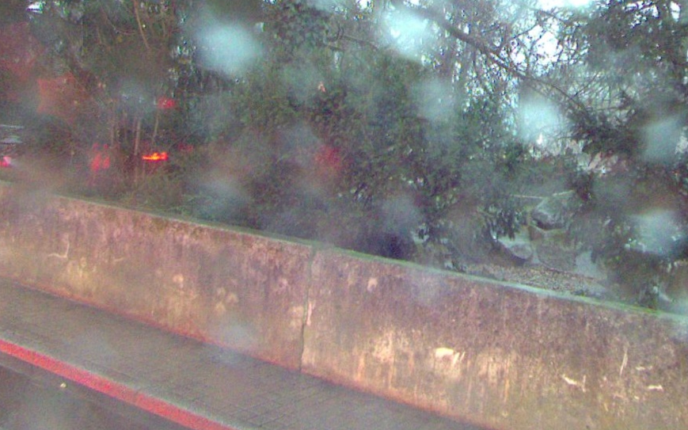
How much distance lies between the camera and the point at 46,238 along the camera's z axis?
22.7 feet

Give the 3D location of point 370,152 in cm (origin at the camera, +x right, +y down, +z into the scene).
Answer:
(22, -47, 606)

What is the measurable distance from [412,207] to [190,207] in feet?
12.3

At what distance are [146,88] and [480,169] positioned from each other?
18.6 ft

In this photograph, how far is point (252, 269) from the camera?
5.50 meters

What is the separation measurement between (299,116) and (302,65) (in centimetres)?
55

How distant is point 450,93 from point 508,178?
2.59 ft

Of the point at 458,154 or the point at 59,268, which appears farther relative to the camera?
the point at 59,268

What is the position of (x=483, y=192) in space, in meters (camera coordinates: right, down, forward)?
(1.11, -0.17, 6.10)

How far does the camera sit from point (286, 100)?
6.50 meters

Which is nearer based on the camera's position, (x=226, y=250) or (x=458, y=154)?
(x=226, y=250)

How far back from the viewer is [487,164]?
614 centimetres

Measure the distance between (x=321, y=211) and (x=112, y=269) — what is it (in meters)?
1.68

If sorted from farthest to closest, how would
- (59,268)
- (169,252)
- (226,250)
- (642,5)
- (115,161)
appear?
(115,161) → (59,268) → (169,252) → (226,250) → (642,5)

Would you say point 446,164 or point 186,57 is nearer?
point 446,164

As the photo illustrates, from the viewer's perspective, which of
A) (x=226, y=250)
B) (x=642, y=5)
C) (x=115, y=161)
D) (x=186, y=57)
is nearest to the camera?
(x=642, y=5)

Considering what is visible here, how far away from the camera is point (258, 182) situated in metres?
6.68

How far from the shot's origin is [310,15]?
7.77 meters

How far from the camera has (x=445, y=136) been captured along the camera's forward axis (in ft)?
19.5

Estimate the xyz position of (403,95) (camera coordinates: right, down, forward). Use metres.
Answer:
(0.48, -0.92, 6.19)

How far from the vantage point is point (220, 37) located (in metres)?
9.96

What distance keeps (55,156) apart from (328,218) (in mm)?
4262

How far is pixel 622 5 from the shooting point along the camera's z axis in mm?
4922
